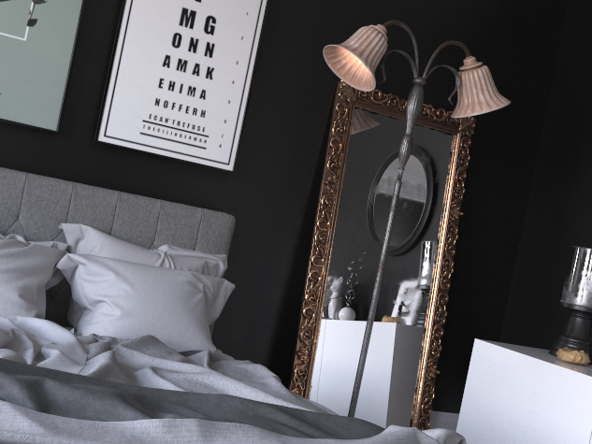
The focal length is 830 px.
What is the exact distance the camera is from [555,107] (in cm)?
547

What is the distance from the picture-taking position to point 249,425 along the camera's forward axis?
227 cm

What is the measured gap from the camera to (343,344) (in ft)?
15.8

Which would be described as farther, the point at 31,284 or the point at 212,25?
the point at 212,25

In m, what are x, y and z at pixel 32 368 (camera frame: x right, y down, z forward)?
(-0.72, 0.40, 2.23)

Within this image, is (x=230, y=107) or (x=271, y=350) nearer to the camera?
(x=230, y=107)

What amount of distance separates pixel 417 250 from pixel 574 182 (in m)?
1.08

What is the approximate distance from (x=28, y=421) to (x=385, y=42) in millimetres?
2750

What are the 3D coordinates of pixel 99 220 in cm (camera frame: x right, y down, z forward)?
(-98, -1, 410)

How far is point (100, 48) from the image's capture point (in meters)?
4.20

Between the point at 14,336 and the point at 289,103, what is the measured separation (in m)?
2.40

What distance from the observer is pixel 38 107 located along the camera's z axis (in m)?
4.04

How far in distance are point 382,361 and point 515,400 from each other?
0.85 meters

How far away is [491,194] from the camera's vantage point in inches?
212

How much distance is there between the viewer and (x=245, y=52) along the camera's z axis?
14.8 feet

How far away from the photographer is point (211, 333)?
175 inches

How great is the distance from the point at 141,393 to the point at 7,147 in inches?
82.2

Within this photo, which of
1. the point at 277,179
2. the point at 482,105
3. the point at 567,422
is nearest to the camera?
the point at 567,422

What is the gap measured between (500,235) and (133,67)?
8.64 feet

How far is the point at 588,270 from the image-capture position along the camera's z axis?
4615 millimetres

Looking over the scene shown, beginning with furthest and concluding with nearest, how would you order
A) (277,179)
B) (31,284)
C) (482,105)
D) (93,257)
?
(277,179) > (482,105) > (93,257) > (31,284)

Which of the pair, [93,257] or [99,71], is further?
[99,71]

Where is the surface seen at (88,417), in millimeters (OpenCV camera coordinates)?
(-536, 505, 2118)
